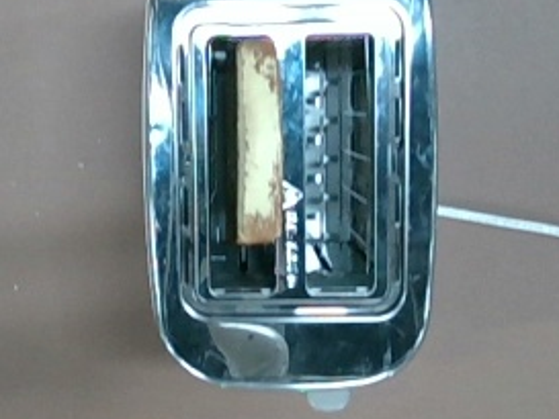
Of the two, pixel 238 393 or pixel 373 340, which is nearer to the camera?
pixel 373 340

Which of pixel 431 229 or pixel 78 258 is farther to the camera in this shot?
pixel 78 258

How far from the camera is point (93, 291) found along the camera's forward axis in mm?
605

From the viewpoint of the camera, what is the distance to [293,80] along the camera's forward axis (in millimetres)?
415

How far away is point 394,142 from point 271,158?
0.227 feet

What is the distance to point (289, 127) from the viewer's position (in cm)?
41.7

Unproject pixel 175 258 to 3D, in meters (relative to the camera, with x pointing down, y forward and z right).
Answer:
(0.026, 0.425, -0.057)

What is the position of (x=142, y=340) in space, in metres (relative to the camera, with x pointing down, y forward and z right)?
(0.101, 0.612, -0.107)

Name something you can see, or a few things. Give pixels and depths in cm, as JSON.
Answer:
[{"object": "toaster", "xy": [293, 187], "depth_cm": 42.2}]

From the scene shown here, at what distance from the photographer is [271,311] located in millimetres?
431

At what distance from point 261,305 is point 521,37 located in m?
0.31

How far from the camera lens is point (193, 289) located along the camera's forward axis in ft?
1.41

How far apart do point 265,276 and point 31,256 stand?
245 mm

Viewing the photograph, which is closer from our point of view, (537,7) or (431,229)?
(431,229)

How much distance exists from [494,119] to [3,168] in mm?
371

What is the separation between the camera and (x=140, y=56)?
582mm

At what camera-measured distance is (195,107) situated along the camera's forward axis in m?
0.42

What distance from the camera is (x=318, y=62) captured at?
439 mm
